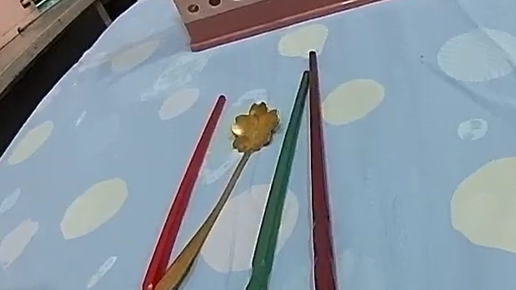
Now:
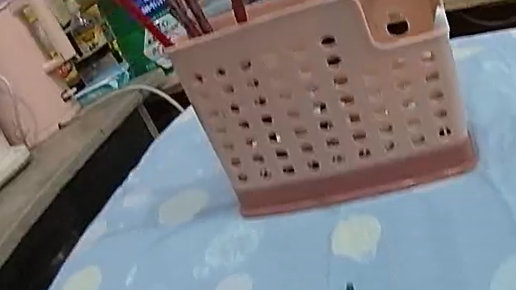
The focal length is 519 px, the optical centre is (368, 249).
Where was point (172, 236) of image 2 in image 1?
[123, 78]
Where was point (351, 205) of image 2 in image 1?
[299, 23]
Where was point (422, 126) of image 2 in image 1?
out of view
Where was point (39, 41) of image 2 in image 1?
out of view
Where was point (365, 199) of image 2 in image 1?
[313, 15]
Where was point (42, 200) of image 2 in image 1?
out of view
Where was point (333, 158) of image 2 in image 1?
out of view
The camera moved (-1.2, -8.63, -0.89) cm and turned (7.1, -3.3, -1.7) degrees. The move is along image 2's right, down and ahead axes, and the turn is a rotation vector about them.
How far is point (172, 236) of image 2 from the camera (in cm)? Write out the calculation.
Same point in image 1: (123, 78)
Lens distortion: too large to triangulate
Estimated depth ≈ 40.8 cm
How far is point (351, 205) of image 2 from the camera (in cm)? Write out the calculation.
Same point in image 1: (299, 23)
Lens distortion: too large to triangulate
Estimated depth ≈ 36.2 cm
